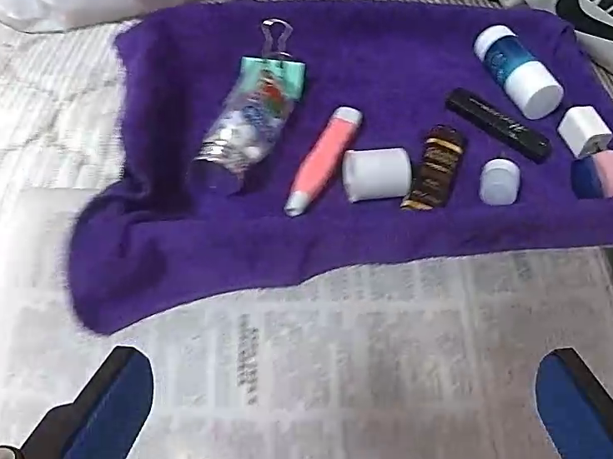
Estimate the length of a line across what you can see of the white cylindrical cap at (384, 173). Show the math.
Actual size ~ 3.8 cm
Edges: (342, 177), (411, 172)
Size in the image = sqrt((411 - 342)**2 + (177 - 172)**2) = 69 px
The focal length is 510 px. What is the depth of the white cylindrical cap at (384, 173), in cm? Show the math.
Depth = focal length * actual size / size in the image = 510 * 3.8 / 69 = 28.1 cm
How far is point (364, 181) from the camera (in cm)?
28.2
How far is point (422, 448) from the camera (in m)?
0.220
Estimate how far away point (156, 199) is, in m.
0.258
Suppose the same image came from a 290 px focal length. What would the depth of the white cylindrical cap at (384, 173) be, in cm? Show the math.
Depth = focal length * actual size / size in the image = 290 * 3.8 / 69 = 16.0 cm
